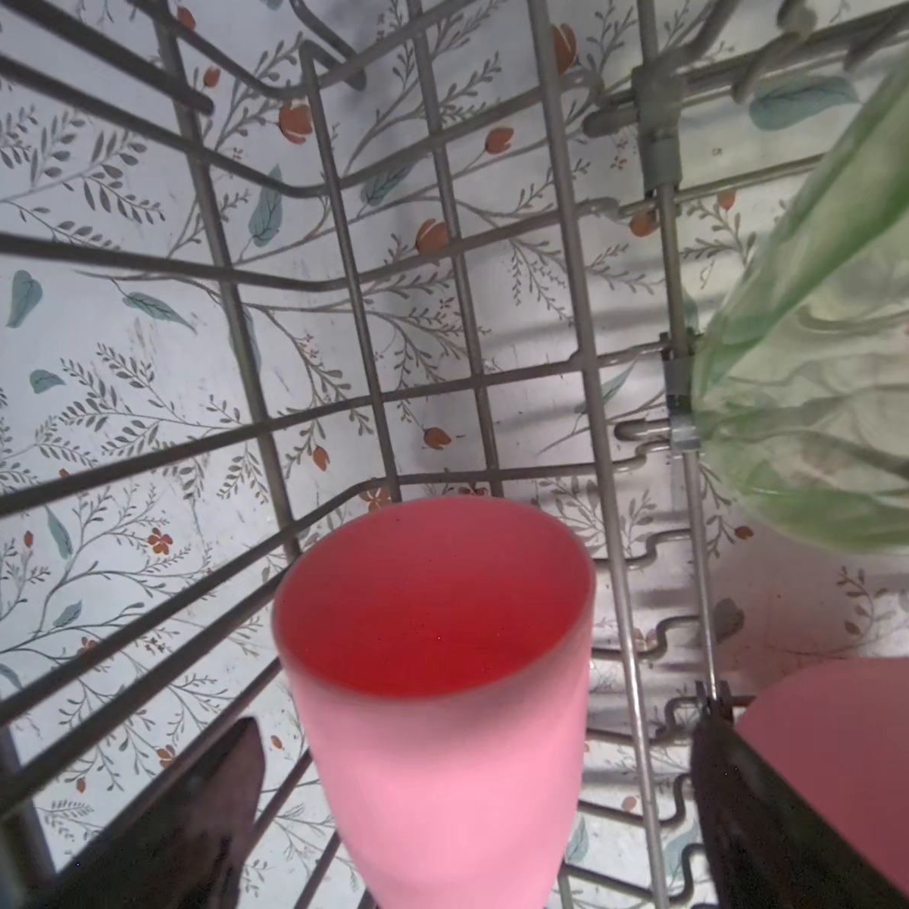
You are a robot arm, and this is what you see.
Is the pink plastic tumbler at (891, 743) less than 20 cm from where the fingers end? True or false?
True

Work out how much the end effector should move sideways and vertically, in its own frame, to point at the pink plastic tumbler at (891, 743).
10.8 cm right; 3.3 cm down

